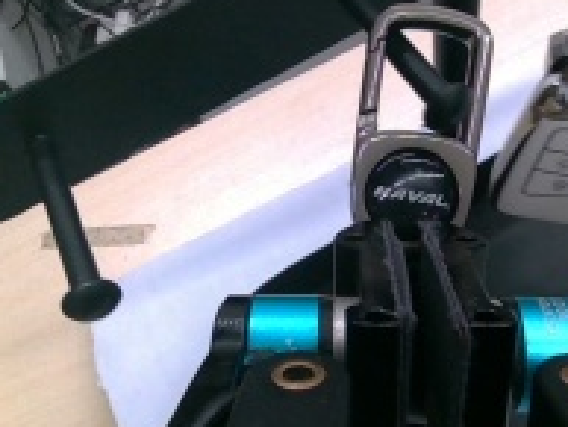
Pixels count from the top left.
Prompt: What depth would a depth sensor at the camera report for the point at x=210, y=51 in m? Number only.
Response: 0.127

Prompt: Identify the one closer to the camera: the point at x=325, y=401 or the point at x=151, y=160.
Response: point at x=325, y=401

Prompt: Tell me which of the point at x=460, y=7 and the point at x=30, y=160 sits nearer to the lens.
Response: point at x=30, y=160

Prompt: depth of the point at x=19, y=125
In m, please. Number only.
Response: 0.124

Prompt: Checking: how far is the point at x=48, y=172 from the point at x=460, y=7 in m? Number only.
Response: 0.102

Prompt: What's the camera's distance to the point at x=48, y=172 in m? Number only.
Response: 0.122

Prompt: How far would I have to move to get from the point at x=151, y=160 to the point at x=210, y=51 in a straight line in m? Number only.
Response: 0.267

